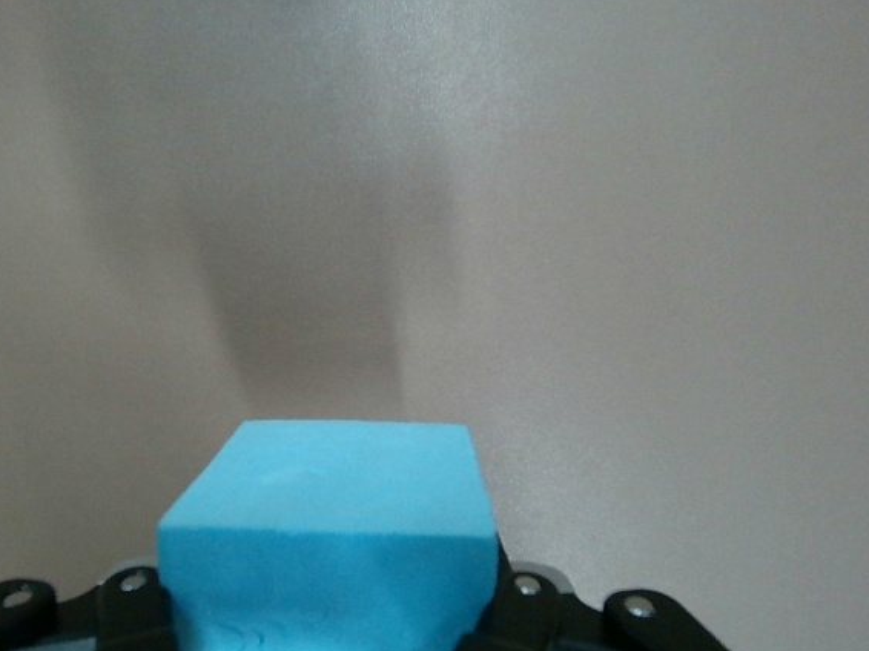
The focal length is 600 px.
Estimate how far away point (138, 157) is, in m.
0.236
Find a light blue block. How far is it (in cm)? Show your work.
Position in the image: (329, 553)
Endpoints: (158, 551), (496, 551)
Size in the image = 496 − 158 = 338 px
True size ≈ 6.1 cm
Depth = focal length × true size / size in the image = 600 × 6.1 / 338 = 10.8 cm
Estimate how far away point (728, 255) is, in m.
0.232
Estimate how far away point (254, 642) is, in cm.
10.8
